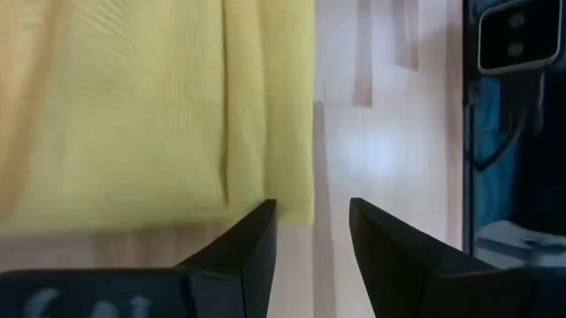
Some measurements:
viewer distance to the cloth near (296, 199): 5in
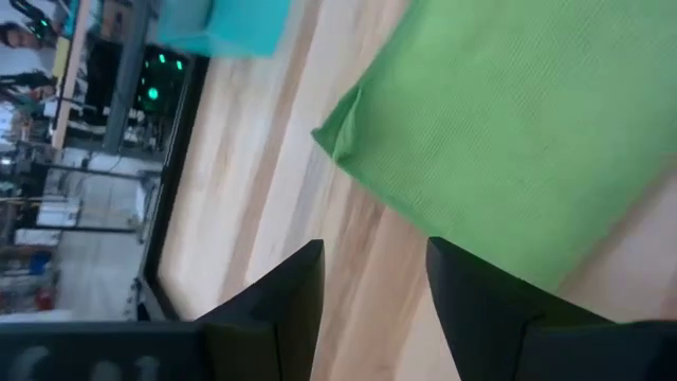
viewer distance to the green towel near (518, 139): 6in
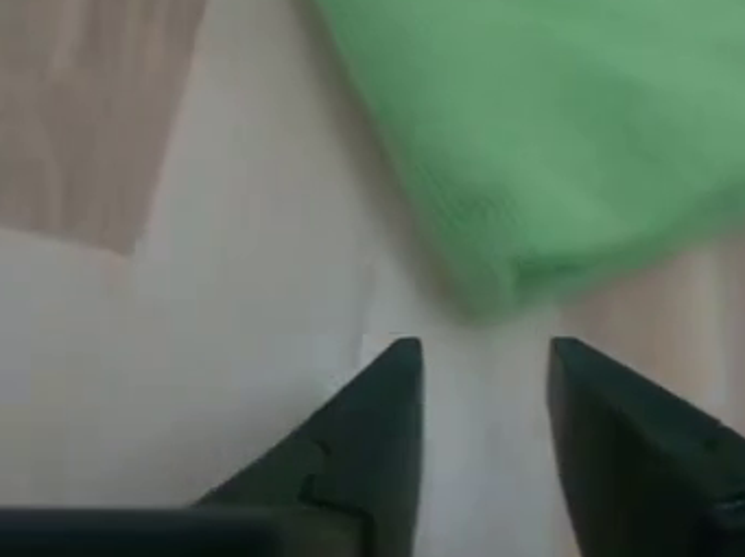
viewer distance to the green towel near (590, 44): 7in
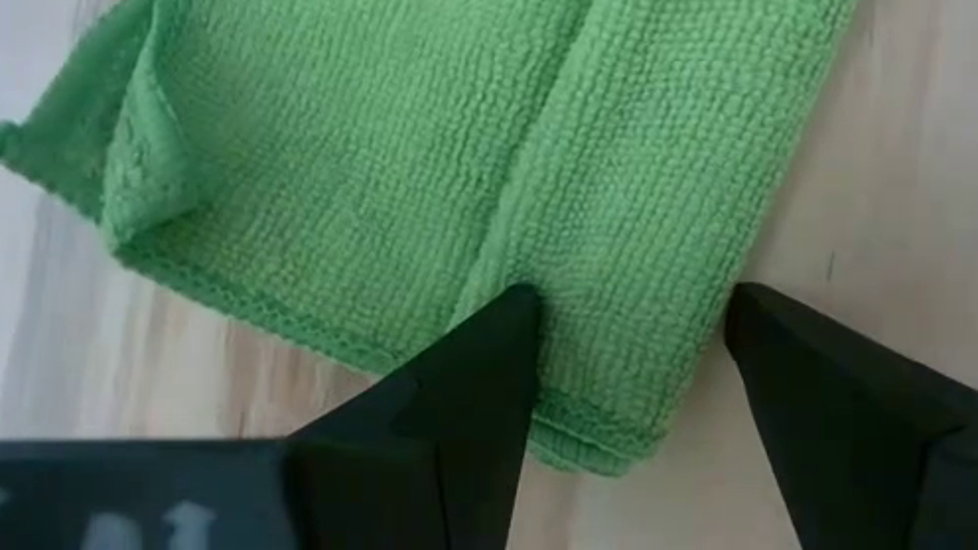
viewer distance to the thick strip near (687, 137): 4in
